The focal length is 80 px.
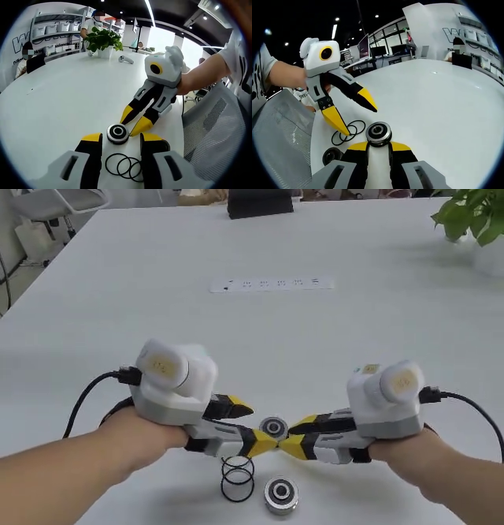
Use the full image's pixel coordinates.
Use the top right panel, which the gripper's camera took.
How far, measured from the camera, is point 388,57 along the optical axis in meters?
1.732

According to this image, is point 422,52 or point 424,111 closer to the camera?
point 424,111

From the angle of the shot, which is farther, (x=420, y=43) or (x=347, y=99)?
(x=420, y=43)

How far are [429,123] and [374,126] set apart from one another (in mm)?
100

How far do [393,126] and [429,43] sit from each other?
6.743 ft

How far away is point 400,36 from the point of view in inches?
94.95

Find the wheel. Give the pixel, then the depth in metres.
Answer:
[378,134], 0.116 metres

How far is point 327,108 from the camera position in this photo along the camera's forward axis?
0.105m

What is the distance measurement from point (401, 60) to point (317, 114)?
6.344 ft

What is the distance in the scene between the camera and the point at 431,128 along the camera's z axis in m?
0.116

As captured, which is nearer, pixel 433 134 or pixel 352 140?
pixel 433 134

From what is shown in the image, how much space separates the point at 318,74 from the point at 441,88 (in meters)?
0.327

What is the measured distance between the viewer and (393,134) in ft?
0.426

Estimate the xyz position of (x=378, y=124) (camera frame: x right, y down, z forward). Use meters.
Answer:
(0.001, 0.050, 0.135)

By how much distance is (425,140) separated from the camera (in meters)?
0.100

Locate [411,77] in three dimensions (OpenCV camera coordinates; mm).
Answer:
(142, -73, 337)

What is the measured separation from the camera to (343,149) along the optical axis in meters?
0.119

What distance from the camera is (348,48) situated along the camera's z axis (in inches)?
137.79
